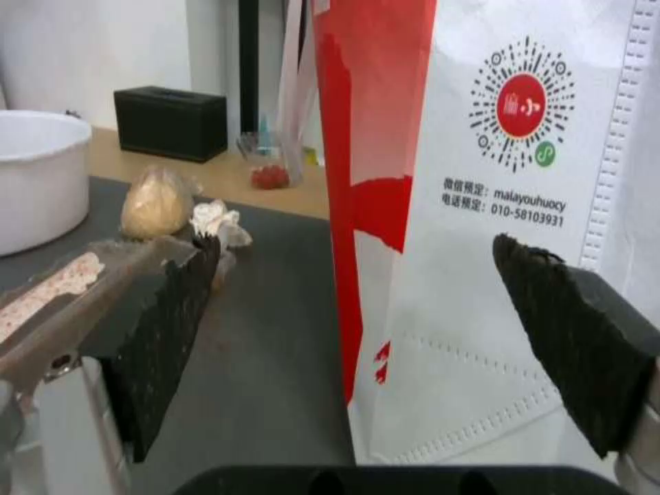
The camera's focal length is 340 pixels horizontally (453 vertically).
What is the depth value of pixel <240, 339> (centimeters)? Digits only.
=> 33.4
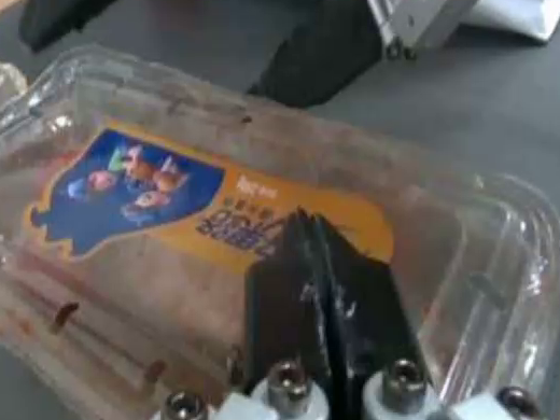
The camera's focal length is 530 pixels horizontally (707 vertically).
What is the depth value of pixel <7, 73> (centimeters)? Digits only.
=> 25.1
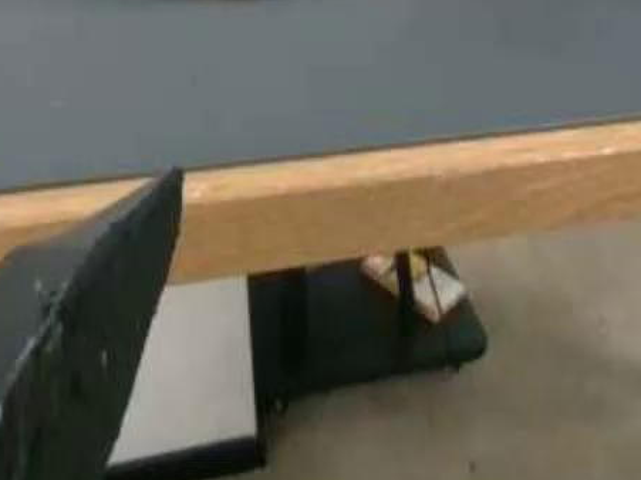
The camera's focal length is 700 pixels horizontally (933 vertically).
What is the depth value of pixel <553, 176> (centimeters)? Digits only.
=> 23.9
